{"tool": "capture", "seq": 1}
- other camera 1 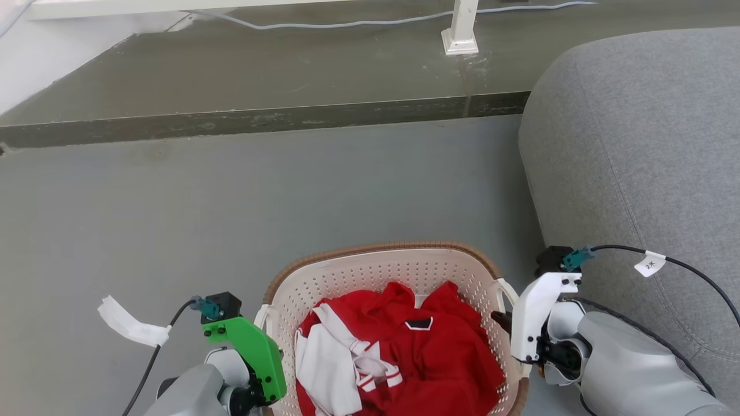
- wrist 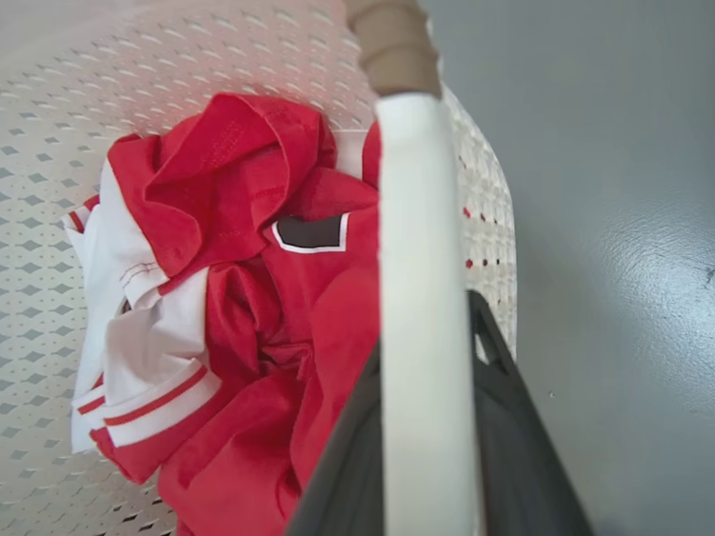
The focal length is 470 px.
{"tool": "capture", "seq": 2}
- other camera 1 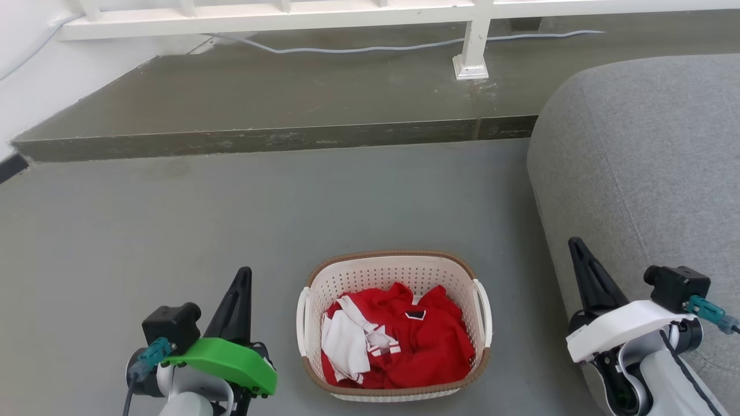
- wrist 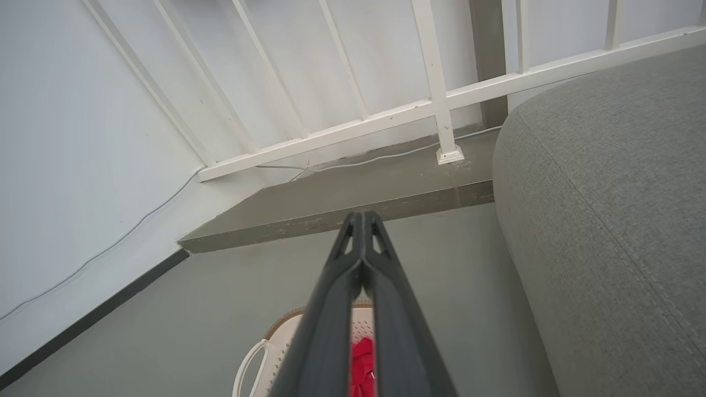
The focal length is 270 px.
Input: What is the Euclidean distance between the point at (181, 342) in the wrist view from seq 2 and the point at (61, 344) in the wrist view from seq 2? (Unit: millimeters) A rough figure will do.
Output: About 605 mm apart.
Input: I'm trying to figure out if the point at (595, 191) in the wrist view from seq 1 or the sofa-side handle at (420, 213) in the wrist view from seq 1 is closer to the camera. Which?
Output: The sofa-side handle at (420, 213) in the wrist view from seq 1 is nearer the lens.
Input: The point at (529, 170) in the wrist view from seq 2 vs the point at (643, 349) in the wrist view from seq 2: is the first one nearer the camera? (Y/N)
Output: N
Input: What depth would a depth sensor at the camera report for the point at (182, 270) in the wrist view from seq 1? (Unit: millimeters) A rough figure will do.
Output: Somewhere near 220 mm.
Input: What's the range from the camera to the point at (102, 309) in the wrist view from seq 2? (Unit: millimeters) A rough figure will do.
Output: That's 927 mm.
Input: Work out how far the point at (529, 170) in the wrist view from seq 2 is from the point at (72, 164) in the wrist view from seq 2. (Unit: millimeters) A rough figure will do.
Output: Best guess: 1123 mm.
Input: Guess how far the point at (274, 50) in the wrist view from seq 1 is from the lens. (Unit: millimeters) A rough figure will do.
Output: Roughly 170 mm.
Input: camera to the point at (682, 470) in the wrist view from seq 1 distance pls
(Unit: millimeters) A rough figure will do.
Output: 166 mm or so.
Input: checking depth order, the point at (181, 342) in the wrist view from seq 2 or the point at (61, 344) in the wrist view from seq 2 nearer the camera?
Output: The closer one is the point at (181, 342) in the wrist view from seq 2.
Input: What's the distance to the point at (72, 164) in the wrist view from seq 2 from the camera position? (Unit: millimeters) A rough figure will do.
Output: The depth is 759 mm.
